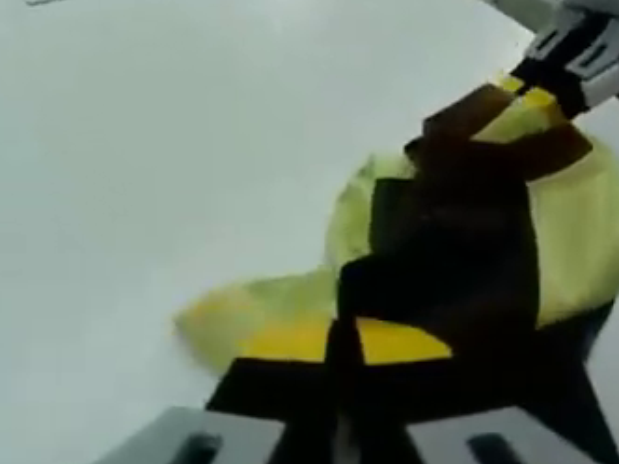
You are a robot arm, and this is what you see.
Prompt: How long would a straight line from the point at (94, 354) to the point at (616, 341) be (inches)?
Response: approximately 10.8 in

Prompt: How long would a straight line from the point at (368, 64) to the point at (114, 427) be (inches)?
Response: approximately 12.1 in

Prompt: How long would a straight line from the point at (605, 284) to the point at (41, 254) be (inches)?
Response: approximately 8.9 in

